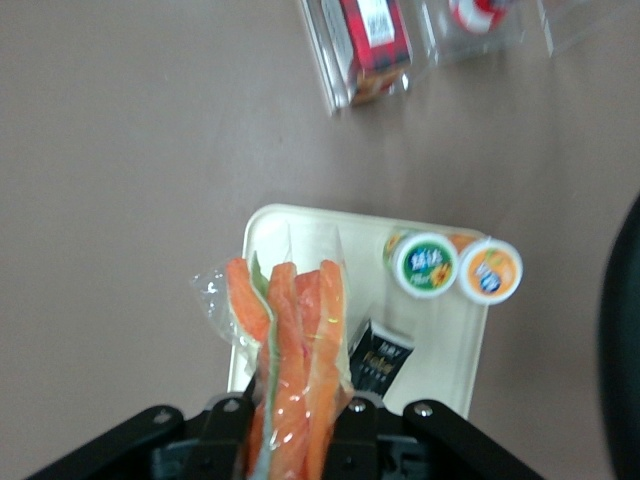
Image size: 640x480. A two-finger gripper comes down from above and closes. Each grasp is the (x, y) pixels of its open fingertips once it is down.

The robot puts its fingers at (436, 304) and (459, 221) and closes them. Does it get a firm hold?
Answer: Yes

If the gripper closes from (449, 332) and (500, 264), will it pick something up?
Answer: No

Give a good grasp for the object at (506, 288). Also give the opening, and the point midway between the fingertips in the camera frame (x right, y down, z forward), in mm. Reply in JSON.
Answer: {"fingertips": [[443, 296], [453, 228]], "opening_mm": 64, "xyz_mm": [115, 21, 358]}

